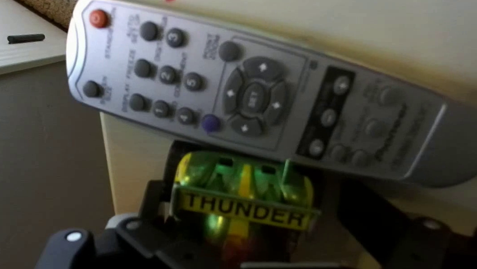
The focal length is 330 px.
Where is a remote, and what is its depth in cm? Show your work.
Position in the image: (206, 79)
Opposite edges: (259, 156), (289, 39)
Apparent size = sqrt((289 - 259)^2 + (156 - 39)^2) = 121 px
True size: about 4.4 cm
Depth = focal length * true size / apparent size = 330 * 4.4 / 121 = 12.0 cm
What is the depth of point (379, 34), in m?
0.131
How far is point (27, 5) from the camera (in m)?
0.911
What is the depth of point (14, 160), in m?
0.361
